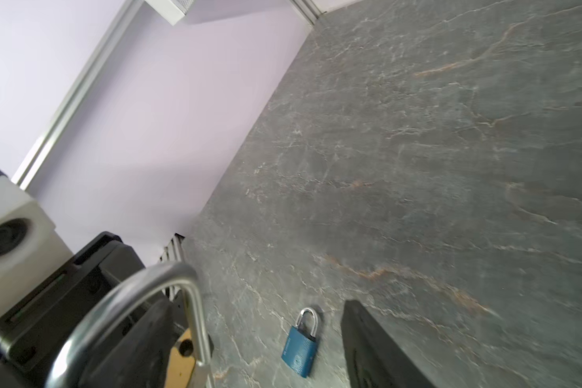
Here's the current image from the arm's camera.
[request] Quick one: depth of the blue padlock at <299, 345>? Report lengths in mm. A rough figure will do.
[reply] Approx. 301mm.
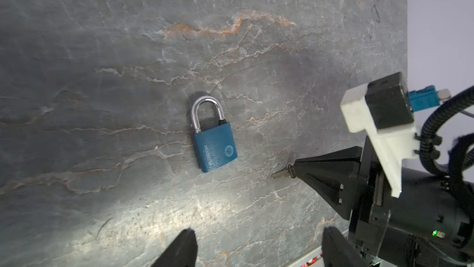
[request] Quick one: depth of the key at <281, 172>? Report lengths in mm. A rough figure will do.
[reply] Approx. 252mm.
